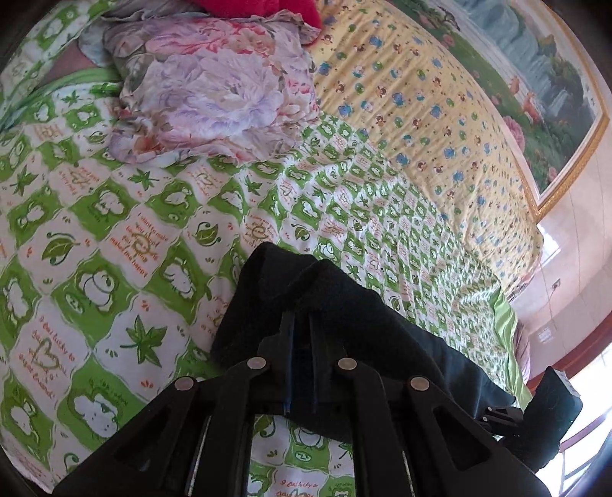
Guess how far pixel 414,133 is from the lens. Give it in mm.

496 mm

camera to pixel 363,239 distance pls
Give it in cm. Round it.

34 cm

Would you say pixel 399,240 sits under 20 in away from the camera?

yes

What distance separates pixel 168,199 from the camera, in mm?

159 mm

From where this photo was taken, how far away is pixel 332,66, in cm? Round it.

41 cm

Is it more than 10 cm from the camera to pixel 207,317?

yes

